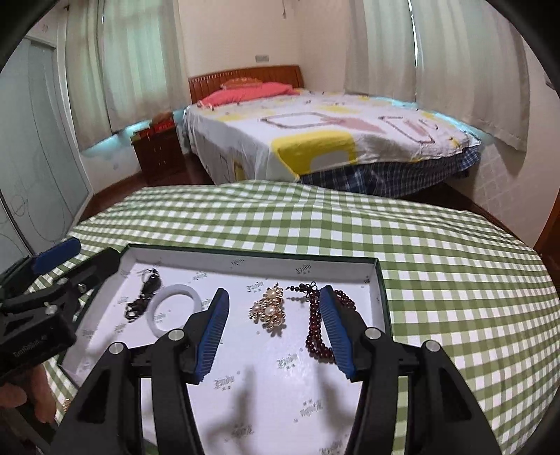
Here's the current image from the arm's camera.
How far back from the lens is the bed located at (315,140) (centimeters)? 43.5 cm
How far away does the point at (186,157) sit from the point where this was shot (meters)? 2.077 m
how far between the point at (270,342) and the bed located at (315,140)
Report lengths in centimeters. 41.6 cm
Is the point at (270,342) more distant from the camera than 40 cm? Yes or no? no
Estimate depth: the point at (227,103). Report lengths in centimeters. 158.8 cm
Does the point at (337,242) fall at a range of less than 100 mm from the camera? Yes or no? no
